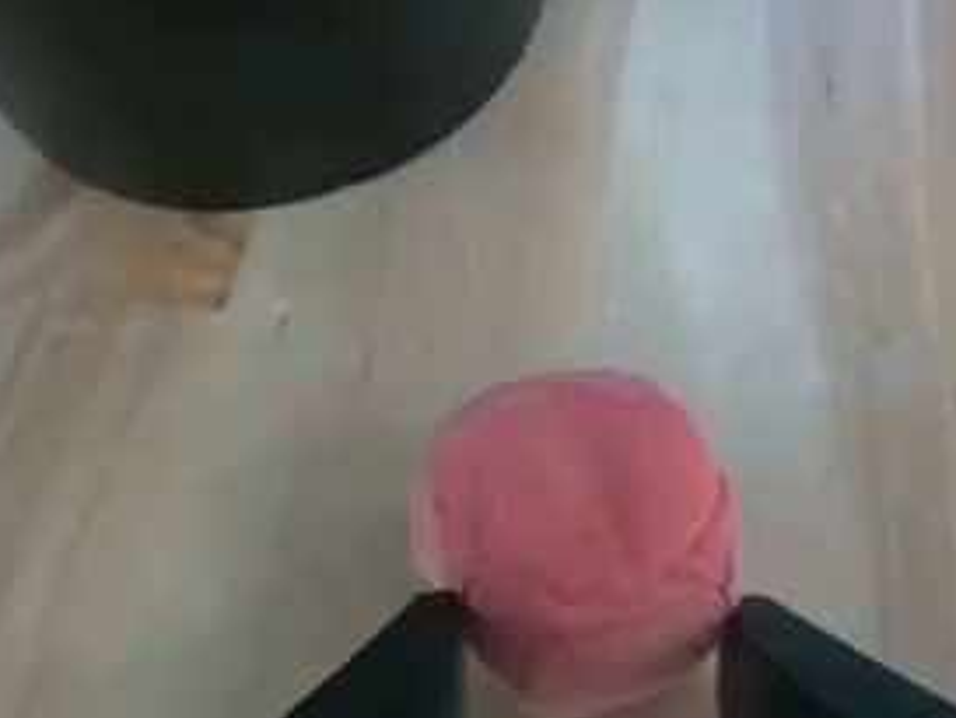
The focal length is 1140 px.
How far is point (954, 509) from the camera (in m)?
0.12
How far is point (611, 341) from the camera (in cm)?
13.6
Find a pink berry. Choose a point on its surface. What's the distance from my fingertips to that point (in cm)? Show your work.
Where the fingertips would meet: at (627, 648), depth ≈ 10.9 cm
Pink berry: at (576, 537), depth ≈ 10.2 cm
Ahead = object depth − fingertip depth = 10.2 − 10.9 = -0.7 cm
Right of the fingertips ≈ -0.5 cm
Down from the fingertips ≈ -1.1 cm
Distance = √(ahead² + right² + down²) = √((-0.7)² + (-0.5)² + (-1.1)²) = 1.4 cm
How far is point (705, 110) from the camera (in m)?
0.15
